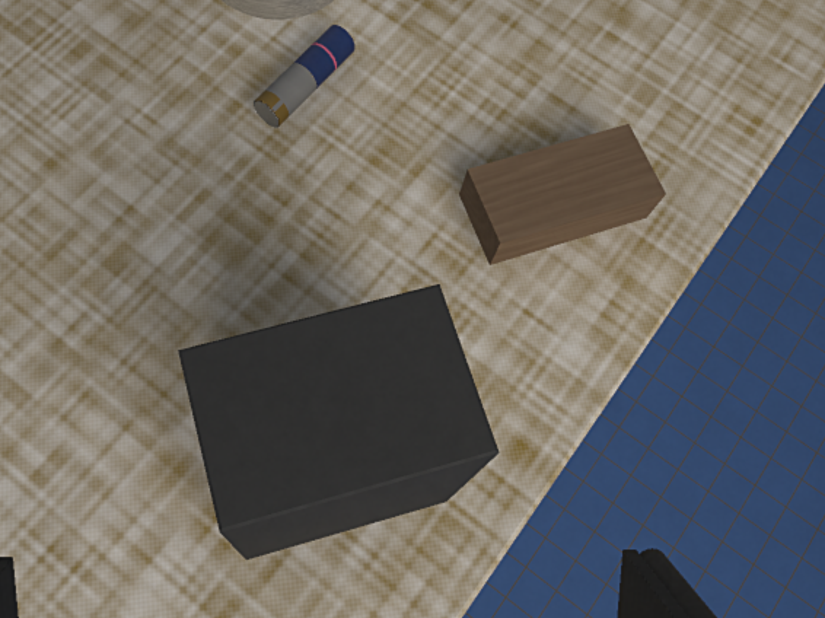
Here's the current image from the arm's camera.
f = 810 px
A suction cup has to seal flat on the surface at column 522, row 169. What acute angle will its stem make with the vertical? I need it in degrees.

0

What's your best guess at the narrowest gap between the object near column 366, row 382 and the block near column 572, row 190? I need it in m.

0.06

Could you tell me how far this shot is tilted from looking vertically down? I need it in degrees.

22

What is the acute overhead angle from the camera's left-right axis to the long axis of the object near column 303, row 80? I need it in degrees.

53

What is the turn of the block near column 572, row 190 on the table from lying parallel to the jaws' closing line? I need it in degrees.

18

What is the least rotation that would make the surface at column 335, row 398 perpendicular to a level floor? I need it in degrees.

90

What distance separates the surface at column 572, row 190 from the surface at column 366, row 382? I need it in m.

0.15

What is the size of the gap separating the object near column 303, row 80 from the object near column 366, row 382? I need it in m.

0.11

